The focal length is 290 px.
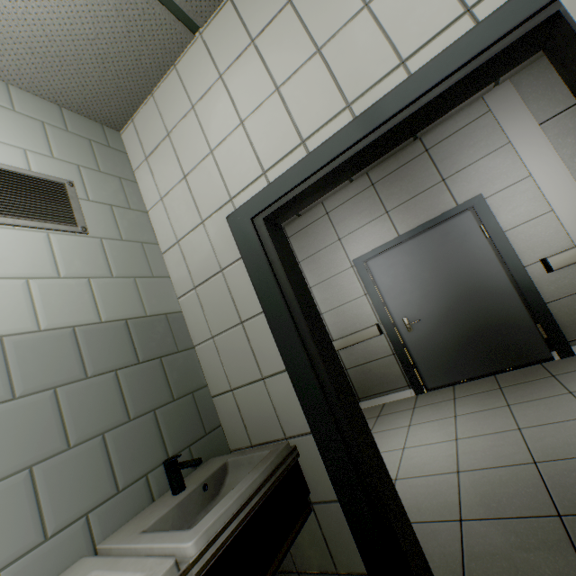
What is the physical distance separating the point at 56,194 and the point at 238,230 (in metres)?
0.97

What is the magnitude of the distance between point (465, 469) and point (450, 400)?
1.44 meters

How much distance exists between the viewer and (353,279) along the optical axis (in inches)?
180

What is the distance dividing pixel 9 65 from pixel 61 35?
33 centimetres

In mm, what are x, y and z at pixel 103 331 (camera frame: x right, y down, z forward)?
(-923, 218, 1437)

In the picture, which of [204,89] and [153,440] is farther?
[204,89]

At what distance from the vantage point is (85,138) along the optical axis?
1.86 m

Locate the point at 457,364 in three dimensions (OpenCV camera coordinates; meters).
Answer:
(2.30, 1.03, 3.90)

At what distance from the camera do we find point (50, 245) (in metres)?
1.41

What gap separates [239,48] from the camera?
5.21 feet

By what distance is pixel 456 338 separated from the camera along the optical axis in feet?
12.8

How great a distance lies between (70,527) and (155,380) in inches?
24.8

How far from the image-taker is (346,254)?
461 centimetres

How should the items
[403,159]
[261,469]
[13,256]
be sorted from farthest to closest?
[403,159], [13,256], [261,469]

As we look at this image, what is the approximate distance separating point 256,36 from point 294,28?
232mm

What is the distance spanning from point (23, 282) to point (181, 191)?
3.16 ft

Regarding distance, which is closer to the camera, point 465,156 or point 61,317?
point 61,317

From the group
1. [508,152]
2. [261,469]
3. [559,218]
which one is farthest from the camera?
[508,152]

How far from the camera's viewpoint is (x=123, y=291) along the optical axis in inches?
63.7

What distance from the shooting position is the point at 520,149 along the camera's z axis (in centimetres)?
349

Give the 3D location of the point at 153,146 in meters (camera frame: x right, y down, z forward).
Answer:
(-0.92, -0.97, 1.96)

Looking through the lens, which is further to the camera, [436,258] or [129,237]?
[436,258]

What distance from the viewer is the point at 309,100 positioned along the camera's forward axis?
55.2 inches
